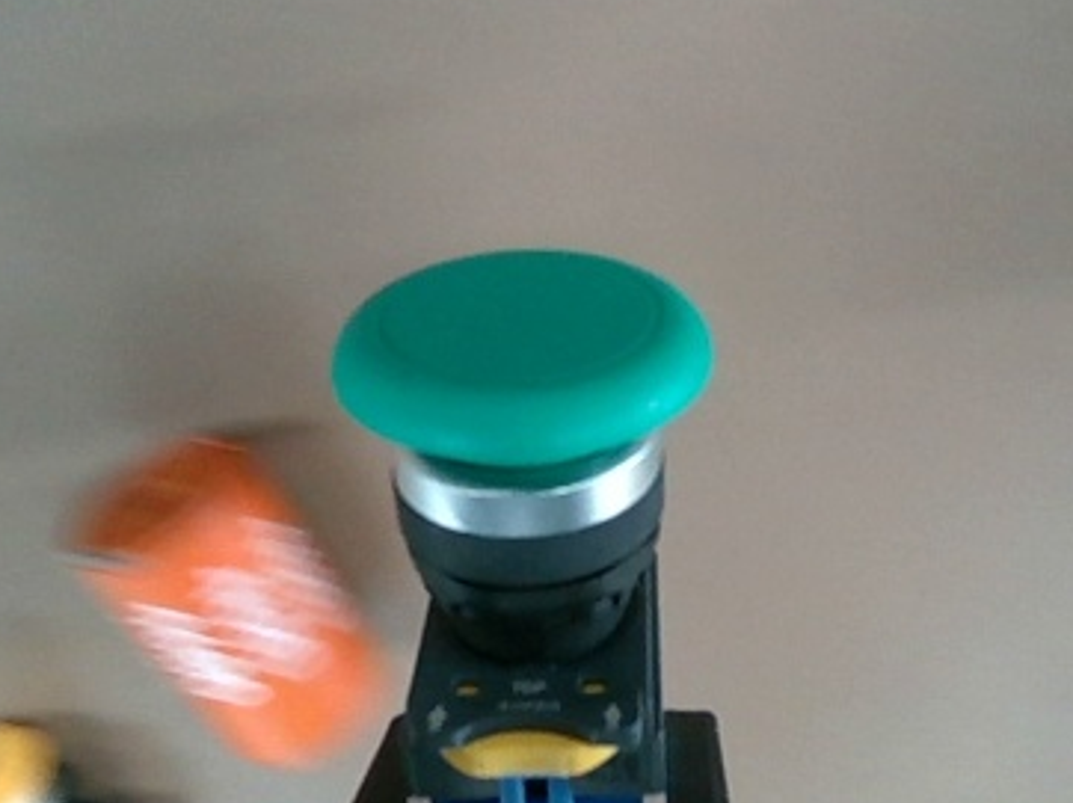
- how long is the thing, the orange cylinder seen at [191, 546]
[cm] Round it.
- 9cm.
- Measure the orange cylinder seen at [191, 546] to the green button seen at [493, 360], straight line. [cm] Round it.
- 19cm.
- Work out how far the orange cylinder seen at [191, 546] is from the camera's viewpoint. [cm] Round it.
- 27cm.
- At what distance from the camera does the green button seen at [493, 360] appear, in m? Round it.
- 0.11m.
